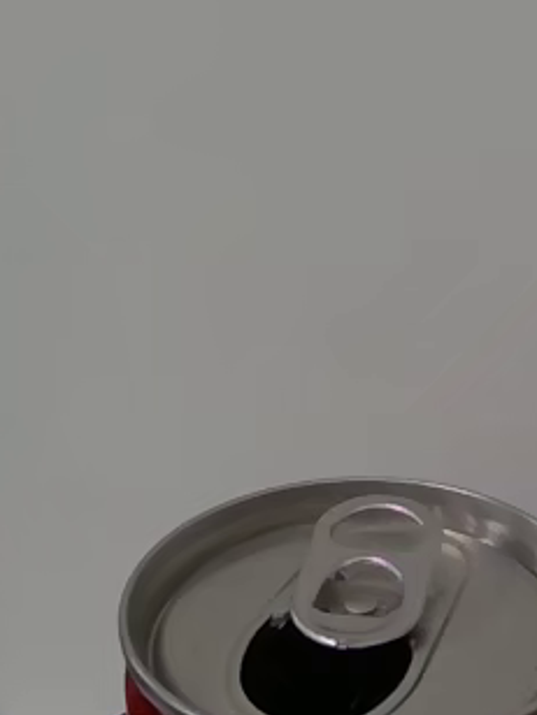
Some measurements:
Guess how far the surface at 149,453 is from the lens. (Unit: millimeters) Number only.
383
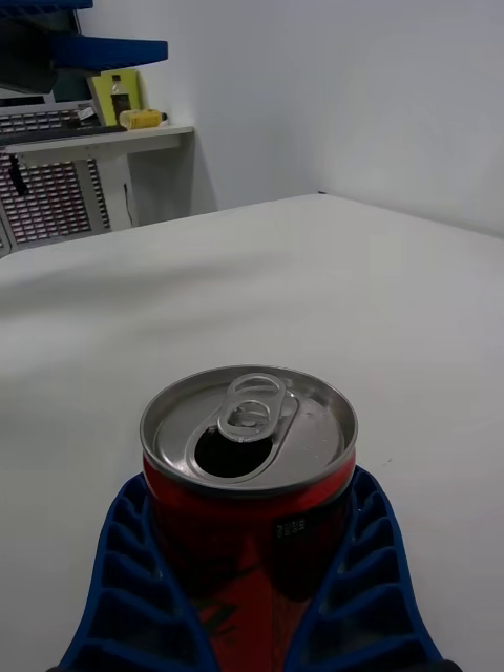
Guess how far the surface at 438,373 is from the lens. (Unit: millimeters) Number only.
291
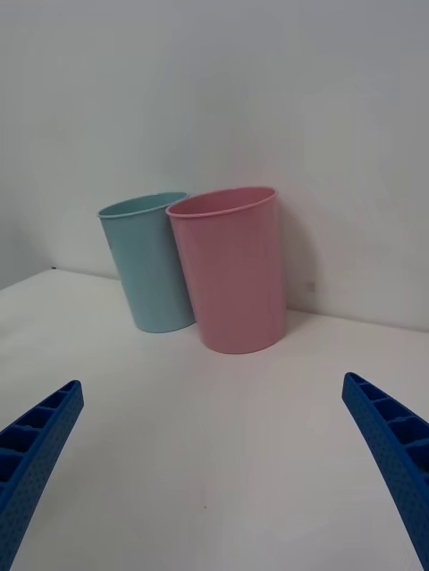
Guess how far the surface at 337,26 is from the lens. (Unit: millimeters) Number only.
424
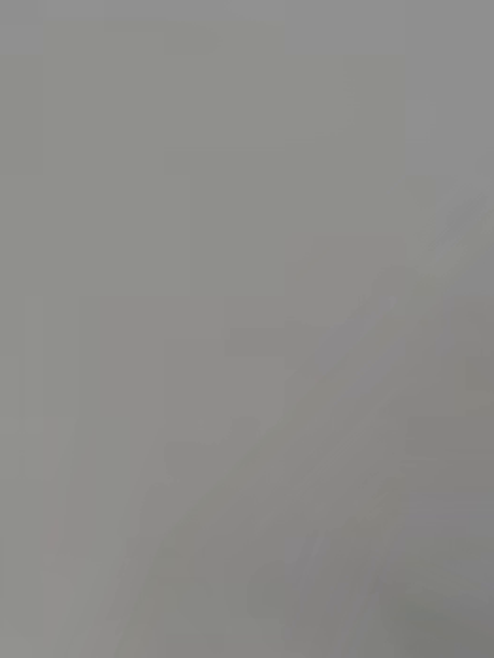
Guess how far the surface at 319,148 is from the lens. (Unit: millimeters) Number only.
211
